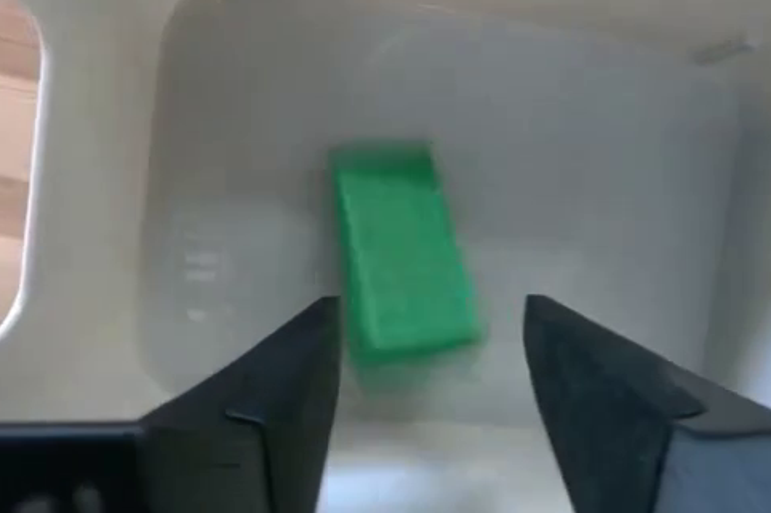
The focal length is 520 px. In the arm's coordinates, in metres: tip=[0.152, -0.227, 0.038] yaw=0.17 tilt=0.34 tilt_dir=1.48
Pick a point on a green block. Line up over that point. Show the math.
Green block: at (408, 301)
Where the gripper would land: (418, 294)
Gap right in the image ≈ -0.002 m
Gap up in the image ≈ -0.002 m
Image right, in the arm's axes = (cos(yaw), sin(yaw)) = (cos(0.17), sin(0.17)) = (0.986, 0.169)
Image up, in the arm's axes = (-sin(yaw), cos(yaw)) = (-0.169, 0.986)
Move = gap right × image right + gap up × image up = -0.002 × (0.986, 0.169) + (-0.002) × (-0.169, 0.986) = (-0.002, -0.002) m
Target = tip + move = (0.152, -0.227) + (-0.002, -0.002) = (0.150, -0.229) m
Length of the move = √((-0.002)² + (-0.002)²) = 0.003 m
Lined up before the move (within 0.02 m)? 0.003 < 0.02, so yes
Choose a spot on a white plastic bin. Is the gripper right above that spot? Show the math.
White plastic bin: at (640, 82)
Where the gripper would land: (418, 294)
Gap right in the image ≈ 0.074 m
Gap up in the image ≈ 0.063 m
Image right, in the arm's axes = (cos(yaw), sin(yaw)) = (cos(0.17), sin(0.17)) = (0.986, 0.169)
Image up, in the arm's axes = (-sin(yaw), cos(yaw)) = (-0.169, 0.986)
Move = gap right × image right + gap up × image up = 0.074 × (0.986, 0.169) + 0.063 × (-0.169, 0.986) = (0.062, 0.075) m
Target = tip + move = (0.152, -0.227) + (0.062, 0.075) = (0.214, -0.152) m
Length of the move = √(0.062² + 0.075²) = 0.097 m
Lined up (within 0.02 m)? 0.097 ≥ 0.02, so no
